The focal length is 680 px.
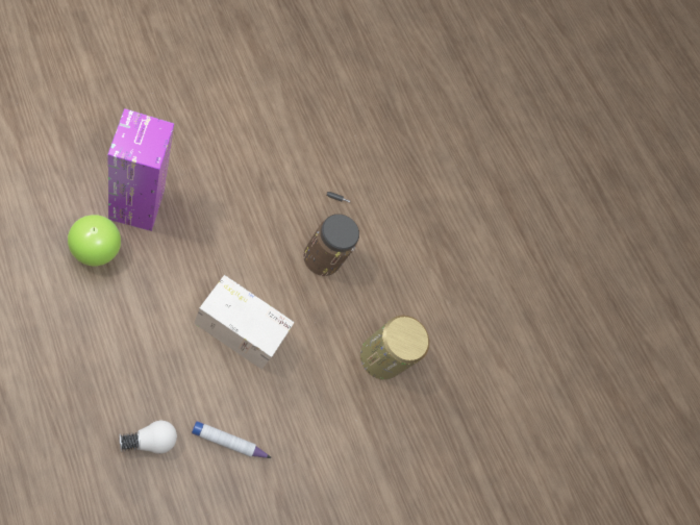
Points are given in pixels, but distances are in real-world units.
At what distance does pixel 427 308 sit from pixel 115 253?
519 mm

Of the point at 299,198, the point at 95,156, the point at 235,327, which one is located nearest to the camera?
the point at 235,327

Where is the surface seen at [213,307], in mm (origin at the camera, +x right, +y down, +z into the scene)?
(-197, 65, 974)

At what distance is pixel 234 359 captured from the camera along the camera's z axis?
1.030 meters

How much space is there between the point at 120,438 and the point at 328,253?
0.401 meters

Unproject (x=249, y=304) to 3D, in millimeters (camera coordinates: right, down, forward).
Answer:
(-147, 62, 993)

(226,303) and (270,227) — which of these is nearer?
(226,303)

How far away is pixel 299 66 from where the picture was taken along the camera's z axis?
1.288 meters

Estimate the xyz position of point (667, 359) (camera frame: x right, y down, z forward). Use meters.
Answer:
(0.576, 0.177, 1.287)

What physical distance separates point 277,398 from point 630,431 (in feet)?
2.029

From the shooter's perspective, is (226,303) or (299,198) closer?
(226,303)

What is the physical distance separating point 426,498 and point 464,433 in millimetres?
122

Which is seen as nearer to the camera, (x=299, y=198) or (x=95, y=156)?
(x=95, y=156)

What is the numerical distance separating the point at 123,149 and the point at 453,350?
618 millimetres

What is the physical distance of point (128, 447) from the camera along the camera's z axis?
910 mm

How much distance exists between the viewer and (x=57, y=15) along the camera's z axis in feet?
3.828

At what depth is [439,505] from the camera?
41.10 inches

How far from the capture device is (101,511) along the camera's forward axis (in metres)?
0.893

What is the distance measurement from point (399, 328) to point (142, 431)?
39.2 centimetres

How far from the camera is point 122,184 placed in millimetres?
948

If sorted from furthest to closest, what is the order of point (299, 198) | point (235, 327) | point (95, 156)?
point (299, 198)
point (95, 156)
point (235, 327)

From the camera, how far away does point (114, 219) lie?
1.048 m

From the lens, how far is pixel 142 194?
3.164 ft
